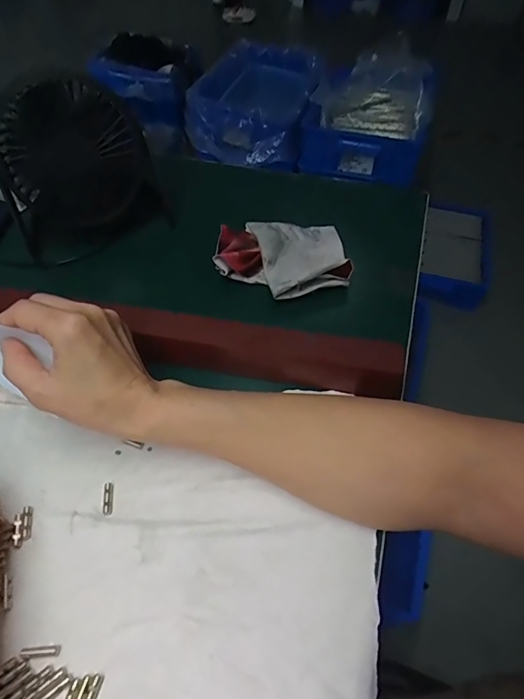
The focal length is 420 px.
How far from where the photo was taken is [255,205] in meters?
0.542

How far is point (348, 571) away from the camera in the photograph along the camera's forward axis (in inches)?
10.00

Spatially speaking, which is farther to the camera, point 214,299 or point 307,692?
point 214,299

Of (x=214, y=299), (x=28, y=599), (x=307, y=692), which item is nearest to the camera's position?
(x=307, y=692)

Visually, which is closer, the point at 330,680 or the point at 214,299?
the point at 330,680

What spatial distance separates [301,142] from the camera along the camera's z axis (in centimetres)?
110.6

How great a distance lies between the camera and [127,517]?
277 millimetres

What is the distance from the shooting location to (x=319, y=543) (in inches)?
10.35

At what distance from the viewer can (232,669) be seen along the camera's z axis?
22.8 centimetres

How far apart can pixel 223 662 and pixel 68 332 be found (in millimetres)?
203

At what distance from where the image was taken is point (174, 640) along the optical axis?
9.34 inches

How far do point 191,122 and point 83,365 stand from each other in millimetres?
1129

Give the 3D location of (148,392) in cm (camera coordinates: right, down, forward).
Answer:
(-7.2, 2.7, 26.7)

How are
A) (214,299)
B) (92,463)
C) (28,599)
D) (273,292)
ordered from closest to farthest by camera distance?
(28,599)
(92,463)
(273,292)
(214,299)

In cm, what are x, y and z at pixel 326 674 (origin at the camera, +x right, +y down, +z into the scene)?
(3.4, 17.2, 22.5)

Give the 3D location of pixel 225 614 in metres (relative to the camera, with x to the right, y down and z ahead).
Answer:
(-0.021, 0.152, 0.244)

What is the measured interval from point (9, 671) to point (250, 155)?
1.184 m

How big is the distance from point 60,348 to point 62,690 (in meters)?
0.183

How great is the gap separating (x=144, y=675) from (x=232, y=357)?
0.665 feet

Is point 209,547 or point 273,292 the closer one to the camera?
point 209,547

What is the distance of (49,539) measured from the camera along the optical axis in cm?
27.0

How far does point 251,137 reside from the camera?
3.825 ft

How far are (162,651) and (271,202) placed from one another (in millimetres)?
464
